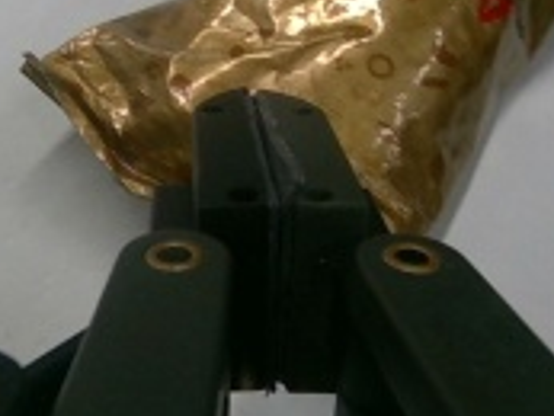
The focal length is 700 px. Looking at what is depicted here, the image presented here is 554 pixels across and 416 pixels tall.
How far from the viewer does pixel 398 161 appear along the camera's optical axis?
0.451 feet

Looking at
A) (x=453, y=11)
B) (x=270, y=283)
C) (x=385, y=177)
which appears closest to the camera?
(x=270, y=283)

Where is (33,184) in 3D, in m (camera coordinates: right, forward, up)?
(-0.058, 0.161, 0.006)

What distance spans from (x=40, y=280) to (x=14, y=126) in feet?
0.145

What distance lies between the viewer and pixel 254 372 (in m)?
0.084

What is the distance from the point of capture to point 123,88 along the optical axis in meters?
0.142

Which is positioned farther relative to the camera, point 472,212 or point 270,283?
point 472,212

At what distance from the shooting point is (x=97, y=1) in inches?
7.67

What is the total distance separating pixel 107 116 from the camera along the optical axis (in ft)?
0.456

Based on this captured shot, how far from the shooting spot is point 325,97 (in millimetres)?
141

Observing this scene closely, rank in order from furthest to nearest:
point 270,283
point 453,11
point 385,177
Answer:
point 453,11
point 385,177
point 270,283

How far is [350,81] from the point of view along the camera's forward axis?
0.143 m

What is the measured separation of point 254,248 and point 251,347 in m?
0.012

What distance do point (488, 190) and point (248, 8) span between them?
7.3 centimetres

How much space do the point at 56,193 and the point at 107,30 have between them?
0.040 m

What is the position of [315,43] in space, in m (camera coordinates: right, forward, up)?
(0.008, 0.146, 0.035)

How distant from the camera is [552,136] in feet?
0.606

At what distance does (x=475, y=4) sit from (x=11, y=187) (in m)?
0.115

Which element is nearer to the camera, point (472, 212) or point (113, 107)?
point (113, 107)

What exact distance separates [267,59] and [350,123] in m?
0.022

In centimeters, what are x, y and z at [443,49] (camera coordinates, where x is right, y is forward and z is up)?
(3.5, 15.1, 3.4)

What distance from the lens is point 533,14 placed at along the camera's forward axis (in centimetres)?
17.5

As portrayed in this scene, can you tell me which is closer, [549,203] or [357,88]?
[357,88]
